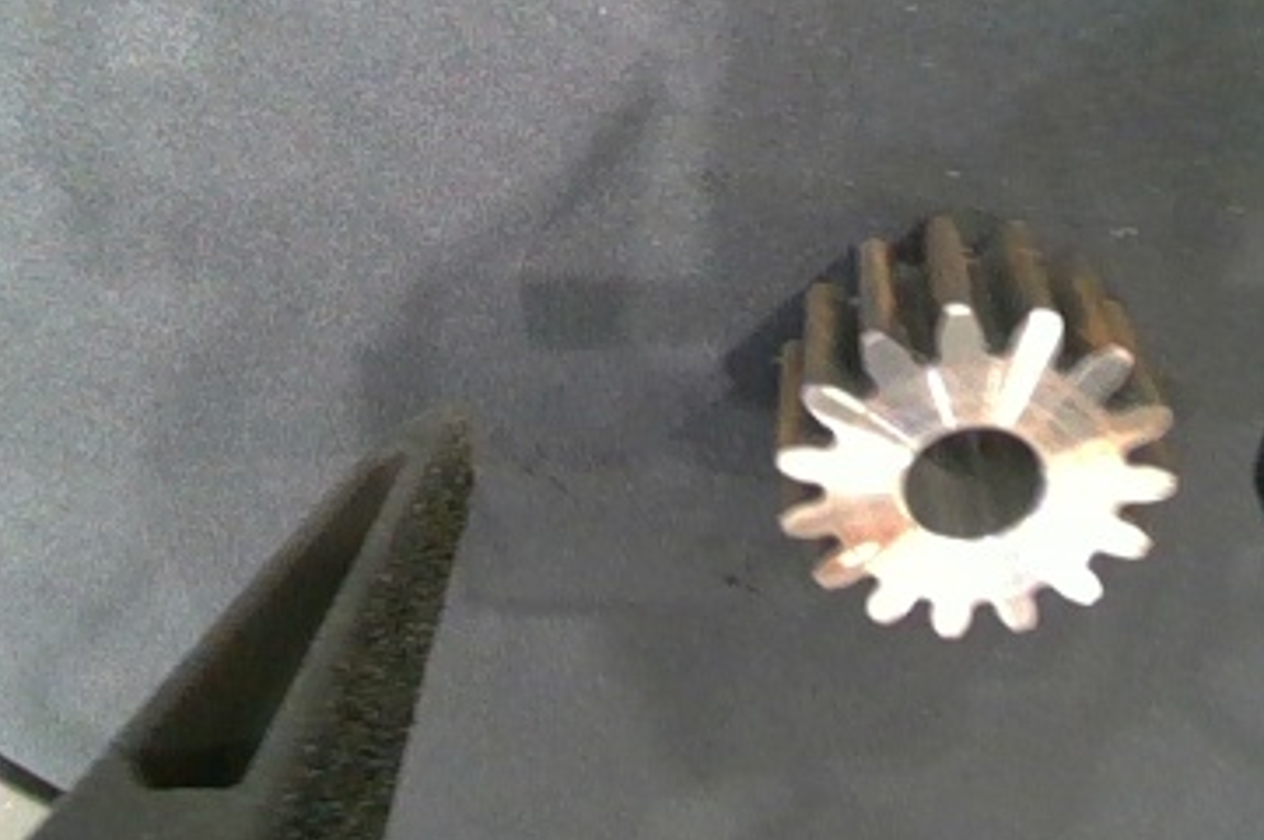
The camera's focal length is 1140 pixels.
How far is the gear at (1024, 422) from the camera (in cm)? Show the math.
Actual size ≈ 4.0 cm
Edges: (777, 436), (1172, 414)
Apparent size = sqrt((1172 - 777)^2 + (436 - 414)^2) = 396 px
Depth = focal length * actual size / apparent size = 1140 * 4.0 / 396 = 11.5 cm
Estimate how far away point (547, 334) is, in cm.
13.9
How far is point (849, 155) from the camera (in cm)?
12.5
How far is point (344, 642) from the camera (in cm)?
8.7
